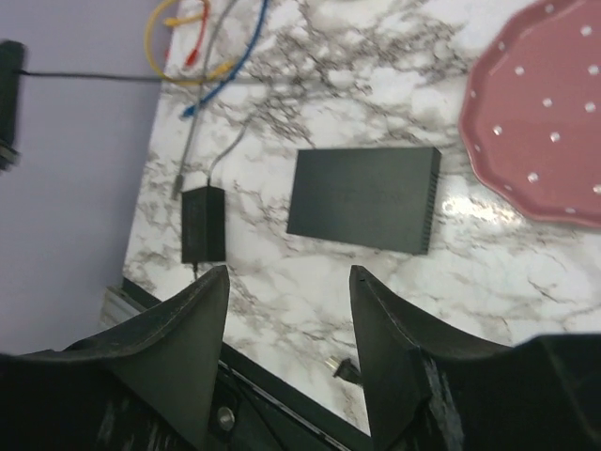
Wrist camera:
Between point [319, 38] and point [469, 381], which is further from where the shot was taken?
Farther: point [319, 38]

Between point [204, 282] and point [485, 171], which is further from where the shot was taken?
Farther: point [485, 171]

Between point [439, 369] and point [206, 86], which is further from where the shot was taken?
Farther: point [206, 86]

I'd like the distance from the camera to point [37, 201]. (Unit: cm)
58.2 centimeters, roughly.

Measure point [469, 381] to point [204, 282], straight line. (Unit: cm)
Close to 9.5 centimeters.

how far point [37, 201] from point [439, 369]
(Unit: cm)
69.4 centimeters or so.

